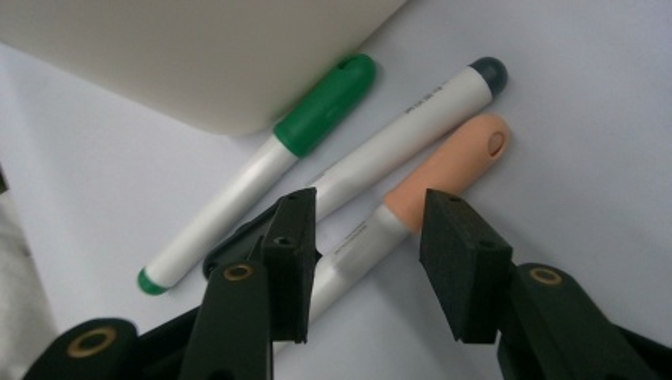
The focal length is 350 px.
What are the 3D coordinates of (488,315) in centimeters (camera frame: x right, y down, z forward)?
(3.2, 2.6, 7.1)

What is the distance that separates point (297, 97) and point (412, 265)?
3.07 inches

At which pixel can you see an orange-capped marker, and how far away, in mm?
[452,167], 113 mm

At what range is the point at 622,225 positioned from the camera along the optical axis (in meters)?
0.107

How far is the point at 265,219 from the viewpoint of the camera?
0.122 metres

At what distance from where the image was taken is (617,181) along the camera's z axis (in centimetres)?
10.9

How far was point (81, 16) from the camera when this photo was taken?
2.83 inches

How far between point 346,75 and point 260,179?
0.053 m

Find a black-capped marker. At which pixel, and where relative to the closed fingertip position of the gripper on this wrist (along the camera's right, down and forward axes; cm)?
(397, 135), offset (1.3, -2.6, 1.1)

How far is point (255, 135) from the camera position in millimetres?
156

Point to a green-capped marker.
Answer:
(317, 111)

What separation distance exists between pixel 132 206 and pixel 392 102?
0.137 m

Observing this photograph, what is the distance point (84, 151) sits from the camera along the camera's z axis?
0.626 ft

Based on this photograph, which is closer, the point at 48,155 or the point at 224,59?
the point at 224,59

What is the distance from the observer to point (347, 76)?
131mm

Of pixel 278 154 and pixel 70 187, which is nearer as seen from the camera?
pixel 278 154

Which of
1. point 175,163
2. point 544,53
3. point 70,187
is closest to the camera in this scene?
point 544,53

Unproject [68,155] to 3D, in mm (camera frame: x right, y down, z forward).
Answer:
(-152, -19, 194)

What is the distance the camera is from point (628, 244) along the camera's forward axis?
0.347ft

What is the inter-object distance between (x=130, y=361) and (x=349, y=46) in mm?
119
